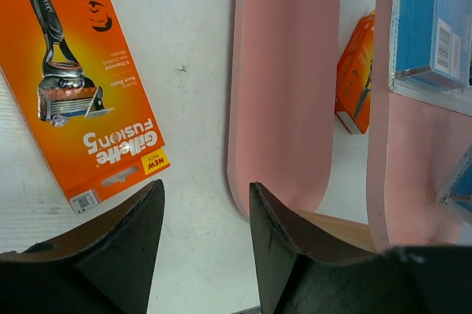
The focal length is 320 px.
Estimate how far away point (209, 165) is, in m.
0.372
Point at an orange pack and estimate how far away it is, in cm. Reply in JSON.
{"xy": [355, 64], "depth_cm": 49.6}
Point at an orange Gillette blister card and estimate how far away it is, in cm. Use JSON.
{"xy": [43, 11], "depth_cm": 24.4}
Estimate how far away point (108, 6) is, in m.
0.271
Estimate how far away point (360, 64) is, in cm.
50.5
